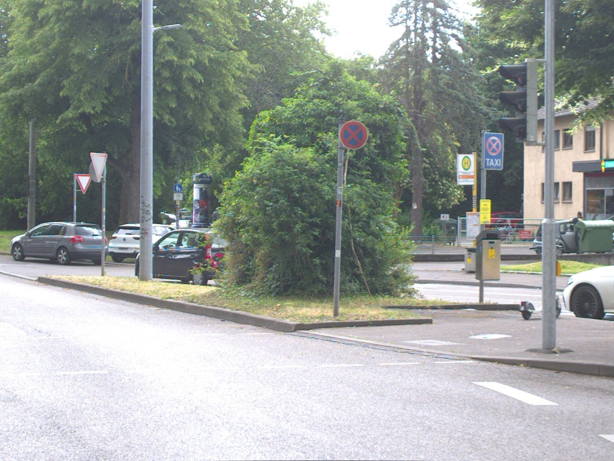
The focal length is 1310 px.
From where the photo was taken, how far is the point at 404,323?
18805 millimetres

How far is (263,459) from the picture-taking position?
853cm

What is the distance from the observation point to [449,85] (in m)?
59.6

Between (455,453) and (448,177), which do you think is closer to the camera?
(455,453)

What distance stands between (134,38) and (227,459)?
44.5 m

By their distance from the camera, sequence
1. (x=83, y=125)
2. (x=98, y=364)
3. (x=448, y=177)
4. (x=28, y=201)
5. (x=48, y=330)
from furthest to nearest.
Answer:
(x=28, y=201) > (x=448, y=177) > (x=83, y=125) > (x=48, y=330) > (x=98, y=364)

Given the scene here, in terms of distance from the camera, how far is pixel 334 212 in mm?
22229

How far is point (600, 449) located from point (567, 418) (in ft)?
4.44

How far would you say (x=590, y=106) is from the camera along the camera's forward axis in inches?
669

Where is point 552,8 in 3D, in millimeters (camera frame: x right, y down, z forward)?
(3070, -2753, 16431)

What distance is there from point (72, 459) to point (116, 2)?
145 ft

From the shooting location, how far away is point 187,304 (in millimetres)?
23480

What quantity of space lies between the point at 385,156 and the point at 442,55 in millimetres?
39942

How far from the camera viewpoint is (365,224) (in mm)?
23192

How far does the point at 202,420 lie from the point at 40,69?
46.1 meters

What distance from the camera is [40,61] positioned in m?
56.3

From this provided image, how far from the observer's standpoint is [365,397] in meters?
11.5

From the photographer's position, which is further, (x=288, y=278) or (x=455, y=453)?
(x=288, y=278)

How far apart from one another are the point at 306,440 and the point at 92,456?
161cm

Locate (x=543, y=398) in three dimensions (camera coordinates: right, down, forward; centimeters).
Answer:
(212, 149, 1180)

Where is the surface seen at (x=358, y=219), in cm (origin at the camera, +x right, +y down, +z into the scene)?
(87, -18, 2231)

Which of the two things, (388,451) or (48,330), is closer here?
(388,451)

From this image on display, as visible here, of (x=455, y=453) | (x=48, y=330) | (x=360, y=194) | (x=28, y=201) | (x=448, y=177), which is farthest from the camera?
(x=28, y=201)
